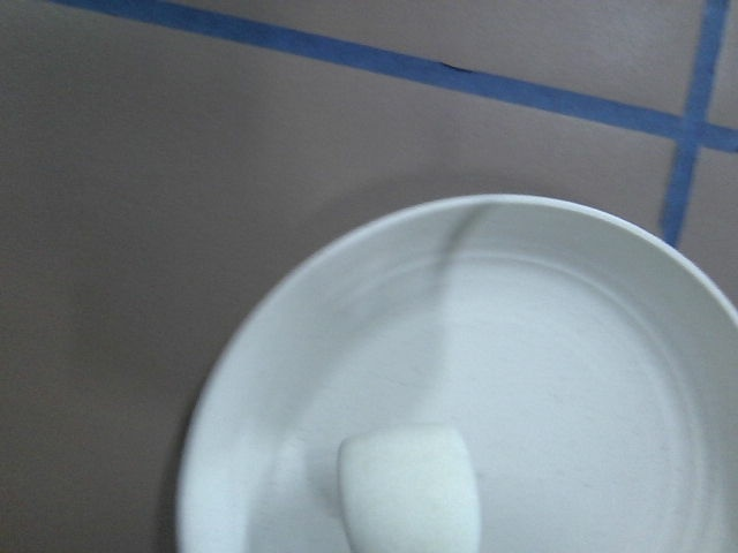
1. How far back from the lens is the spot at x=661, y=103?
The camera's distance to the spot at x=661, y=103 comes out to 21.7 cm.
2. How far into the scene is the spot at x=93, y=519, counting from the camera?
From where the picture was taken, the spot at x=93, y=519 is about 19.7 cm away.
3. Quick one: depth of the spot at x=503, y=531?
The camera is separated from the spot at x=503, y=531 by 20.5 cm.
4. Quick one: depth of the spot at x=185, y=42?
The spot at x=185, y=42 appears at a camera distance of 20.8 cm.
